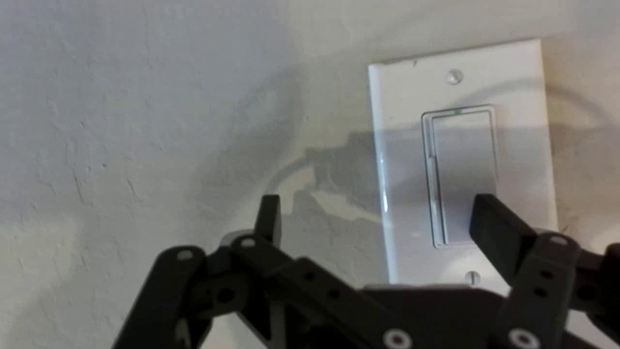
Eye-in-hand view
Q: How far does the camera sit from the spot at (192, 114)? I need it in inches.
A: 8.1
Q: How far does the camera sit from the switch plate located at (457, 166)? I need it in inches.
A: 6.7
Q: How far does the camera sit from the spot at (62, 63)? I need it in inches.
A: 8.8
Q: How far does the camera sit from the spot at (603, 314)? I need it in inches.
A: 4.5
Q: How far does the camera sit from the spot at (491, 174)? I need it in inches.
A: 6.6
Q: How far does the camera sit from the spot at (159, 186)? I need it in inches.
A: 8.3
